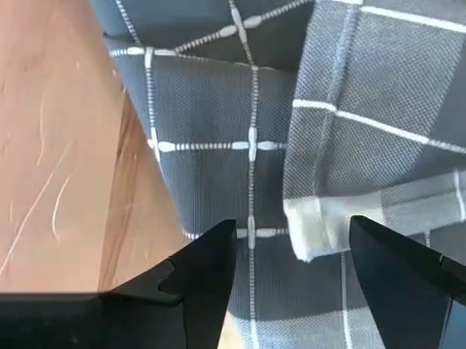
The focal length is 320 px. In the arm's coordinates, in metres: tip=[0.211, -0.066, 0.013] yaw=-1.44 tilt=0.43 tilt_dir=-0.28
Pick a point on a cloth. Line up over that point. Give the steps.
Cloth: at (382, 110)
Where the gripper would land: (296, 232)
Error right in the image ~ 0.029 m
Error up in the image ~ 0.044 m
Image right, in the arm's axes = (cos(yaw), sin(yaw)) = (cos(-1.44), sin(-1.44)) = (0.130, -0.991)
Image up, in the arm's axes = (-sin(yaw), cos(yaw)) = (0.991, 0.130)
Move = error right * image right + error up * image up = 0.029 * (0.130, -0.991) + 0.044 * (0.991, 0.130) = (0.047, -0.023) m
Goal = tip + move = (0.211, -0.066) + (0.047, -0.023) = (0.258, -0.089) m
Length of the move = sqrt(0.047**2 + (-0.023)**2) = 0.052 m
Already lined up (within 0.02 m)? 0.052 >= 0.02, so no
